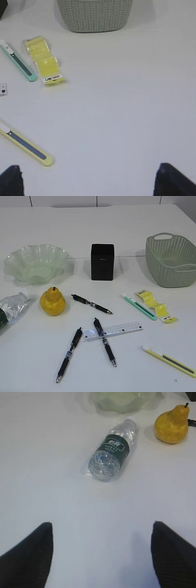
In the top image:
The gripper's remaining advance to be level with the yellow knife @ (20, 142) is 0.233 m.
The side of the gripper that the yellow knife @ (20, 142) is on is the left.
